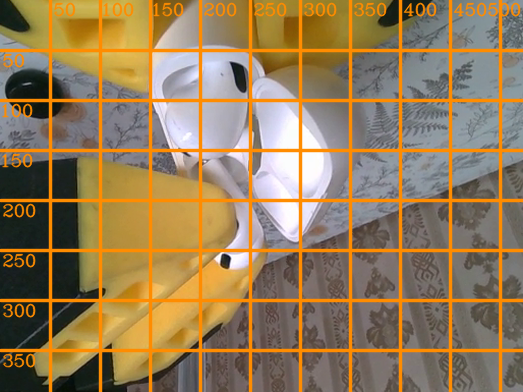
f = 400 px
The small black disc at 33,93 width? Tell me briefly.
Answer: Somewhere near 4.9 centimeters.
